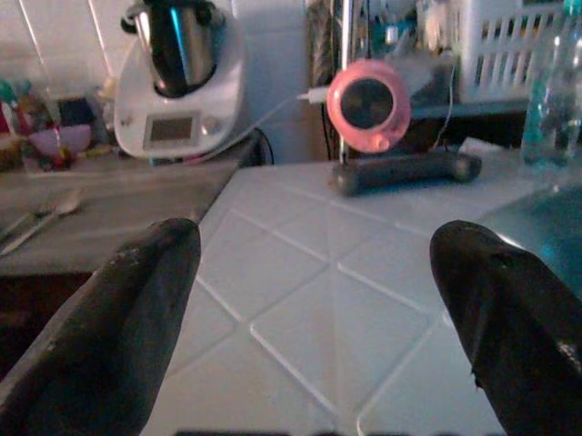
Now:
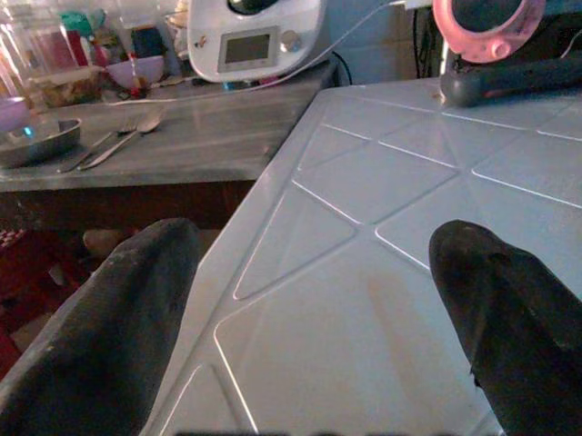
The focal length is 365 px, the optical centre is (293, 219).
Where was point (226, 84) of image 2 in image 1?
[152, 159]
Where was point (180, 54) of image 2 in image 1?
[108, 126]
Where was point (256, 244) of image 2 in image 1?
hidden
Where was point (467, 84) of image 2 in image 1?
[348, 179]
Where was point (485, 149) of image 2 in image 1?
[353, 241]
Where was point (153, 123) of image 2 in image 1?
[73, 204]
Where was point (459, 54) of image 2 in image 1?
[350, 146]
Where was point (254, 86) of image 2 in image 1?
[178, 162]
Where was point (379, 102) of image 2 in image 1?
[284, 187]
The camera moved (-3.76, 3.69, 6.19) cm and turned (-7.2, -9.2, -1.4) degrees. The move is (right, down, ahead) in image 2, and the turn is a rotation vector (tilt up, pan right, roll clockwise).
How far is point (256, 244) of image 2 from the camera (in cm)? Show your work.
In image 1: hidden, so can't triangulate
Depth ≈ 22.4 cm
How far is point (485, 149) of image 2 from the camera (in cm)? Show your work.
In image 1: (353, 241)
Lens distortion: small
Corrected for the turn = (353, 241) rotated by (7.2, 9.2, 1.4) degrees = (415, 197)
Parallax in x = 415 - 485 = -70 px
Pixels from centre = 415 - 293 = 122 px
Depth = (focal length · move right - pixels from centre · move ahead) / parallax = (365 · (-3.76) - 122 · 6.19) / (-70) = (-1372.4 - 755.18) / (-70) = -2127.58 / (-70) = 30.4 cm
